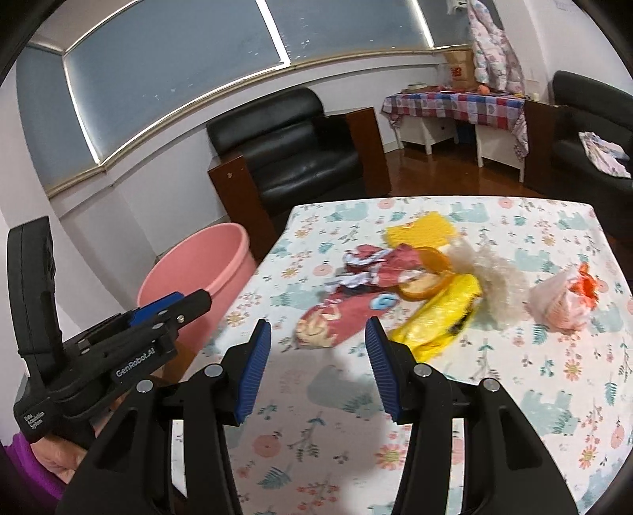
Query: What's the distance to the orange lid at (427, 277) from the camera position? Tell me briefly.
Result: Roughly 218 mm.
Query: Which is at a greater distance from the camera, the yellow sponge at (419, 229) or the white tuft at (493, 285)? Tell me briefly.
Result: The yellow sponge.
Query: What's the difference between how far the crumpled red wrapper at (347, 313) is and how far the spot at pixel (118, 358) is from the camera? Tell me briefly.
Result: 118 mm more distance.
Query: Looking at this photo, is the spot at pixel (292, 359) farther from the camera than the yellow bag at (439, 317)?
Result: yep
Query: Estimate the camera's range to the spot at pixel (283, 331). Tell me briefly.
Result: I'd estimate 244 mm.
